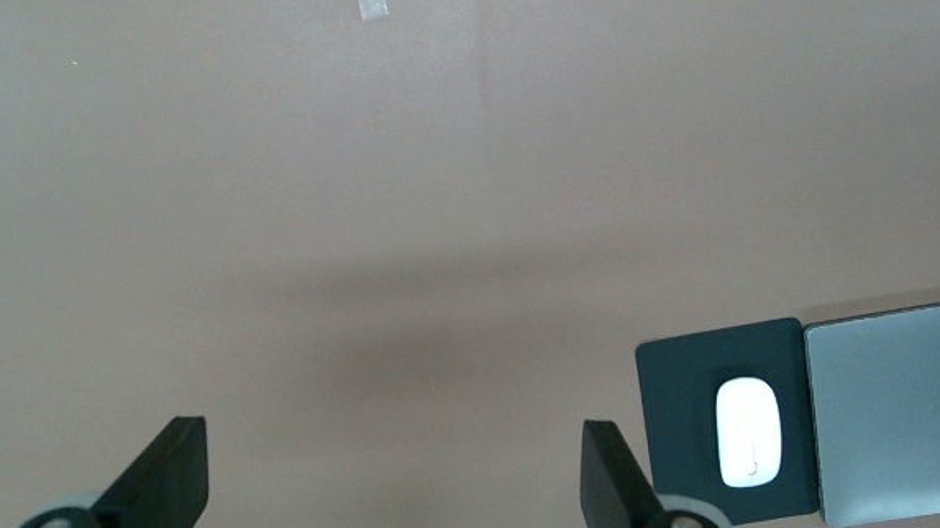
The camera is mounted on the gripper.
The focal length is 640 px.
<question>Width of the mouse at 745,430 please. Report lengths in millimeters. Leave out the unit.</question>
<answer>62</answer>
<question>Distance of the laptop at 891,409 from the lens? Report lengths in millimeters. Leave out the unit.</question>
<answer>613</answer>
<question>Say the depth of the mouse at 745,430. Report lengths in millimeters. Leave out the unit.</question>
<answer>612</answer>
